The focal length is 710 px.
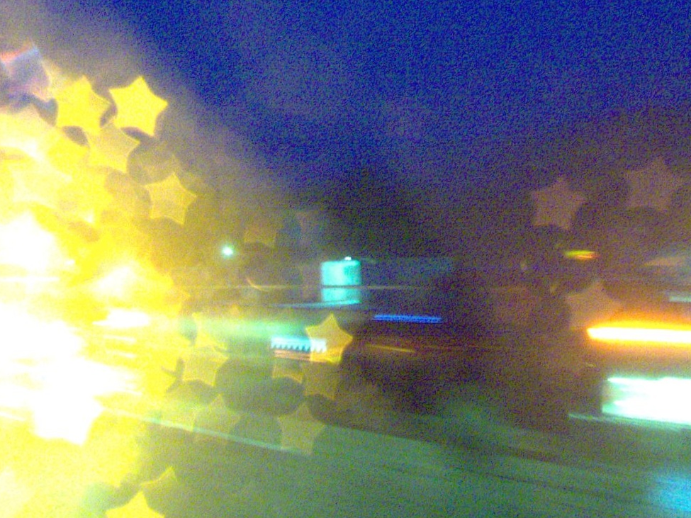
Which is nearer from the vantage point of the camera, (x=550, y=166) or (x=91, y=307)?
(x=91, y=307)

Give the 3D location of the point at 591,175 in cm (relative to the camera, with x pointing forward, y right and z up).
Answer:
(3914, 1365, 450)

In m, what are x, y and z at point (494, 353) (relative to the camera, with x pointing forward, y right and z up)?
(5.45, 1.15, -0.72)

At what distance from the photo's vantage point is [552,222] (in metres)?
37.7

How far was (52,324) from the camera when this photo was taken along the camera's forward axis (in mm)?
5975

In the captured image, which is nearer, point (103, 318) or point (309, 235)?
point (103, 318)

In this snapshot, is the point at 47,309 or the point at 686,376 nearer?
the point at 686,376

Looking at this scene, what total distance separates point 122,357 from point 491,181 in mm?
38187

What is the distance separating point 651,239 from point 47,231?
30332 millimetres

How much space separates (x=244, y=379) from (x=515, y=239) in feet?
117

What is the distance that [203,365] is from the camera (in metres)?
11.6

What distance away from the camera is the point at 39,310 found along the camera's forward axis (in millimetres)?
5902

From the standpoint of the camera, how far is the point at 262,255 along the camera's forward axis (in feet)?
226

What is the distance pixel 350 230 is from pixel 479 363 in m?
55.2

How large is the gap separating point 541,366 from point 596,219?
3642 centimetres

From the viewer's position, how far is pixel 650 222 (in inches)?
1468

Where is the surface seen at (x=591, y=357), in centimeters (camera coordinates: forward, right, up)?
(500, 175, -68)

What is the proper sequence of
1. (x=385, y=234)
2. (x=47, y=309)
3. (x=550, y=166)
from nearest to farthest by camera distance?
1. (x=47, y=309)
2. (x=550, y=166)
3. (x=385, y=234)

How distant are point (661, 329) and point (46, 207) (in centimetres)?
2897

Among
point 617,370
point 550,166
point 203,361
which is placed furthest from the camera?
point 550,166

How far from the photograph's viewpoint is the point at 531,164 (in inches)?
1716

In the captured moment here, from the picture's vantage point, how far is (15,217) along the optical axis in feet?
94.7

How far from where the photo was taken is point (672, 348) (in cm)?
461
